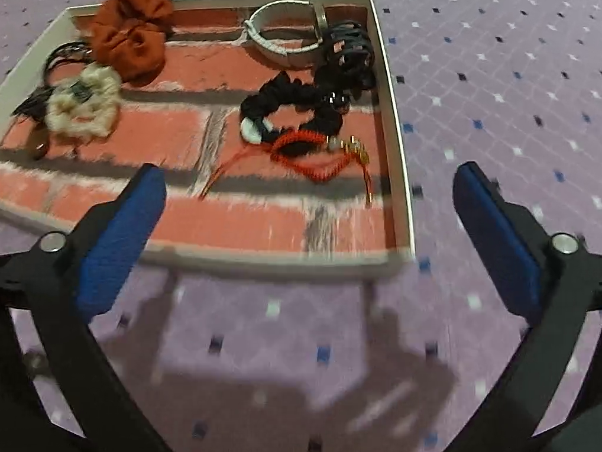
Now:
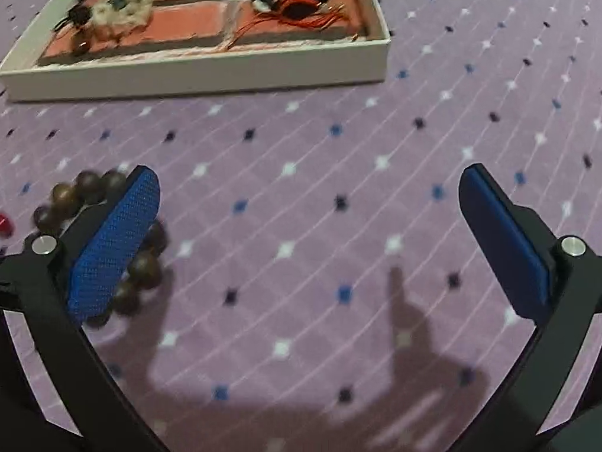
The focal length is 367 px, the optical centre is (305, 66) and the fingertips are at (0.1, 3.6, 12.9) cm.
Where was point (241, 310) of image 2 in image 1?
out of view
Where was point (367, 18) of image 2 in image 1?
[389, 168]
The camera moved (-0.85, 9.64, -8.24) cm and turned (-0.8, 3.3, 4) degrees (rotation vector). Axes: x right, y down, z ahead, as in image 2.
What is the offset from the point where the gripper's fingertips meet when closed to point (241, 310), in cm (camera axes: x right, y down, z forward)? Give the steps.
Match in image 1: out of view, so can't triangulate
Depth by eye ≈ 13.9 cm
Right of the camera ≈ -2.9 cm
Down from the camera ≈ 11.2 cm
From the fingertips = (right, down, depth) − fingertips = (-2.9, 11.2, 13.9) − (0.1, 3.6, 12.9) = (-3.0, 7.6, 1.0) cm
Is that point where the fingertips would close? no
